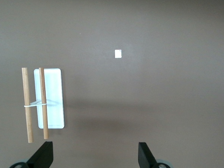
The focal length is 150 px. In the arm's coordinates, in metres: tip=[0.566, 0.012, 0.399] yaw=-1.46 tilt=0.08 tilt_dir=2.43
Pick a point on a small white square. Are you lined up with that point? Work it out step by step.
Small white square: at (118, 54)
Going straight down, the gripper lands at: (108, 91)
Gap right in the picture ~ 0.041 m
Gap up in the picture ~ 0.139 m
Picture right, in the arm's axes = (cos(yaw), sin(yaw)) = (cos(-1.46), sin(-1.46)) = (0.111, -0.994)
Picture up, in the arm's axes = (-sin(yaw), cos(yaw)) = (0.994, 0.111)
Move = gap right * picture right + gap up * picture up = 0.041 * (0.111, -0.994) + 0.139 * (0.994, 0.111) = (0.143, -0.025) m
Goal = tip + move = (0.566, 0.012) + (0.143, -0.025) = (0.709, -0.013) m
Distance to move = sqrt(0.143**2 + (-0.025)**2) = 0.145 m
Lined up (within 0.02 m)? 0.145 >= 0.02, so no
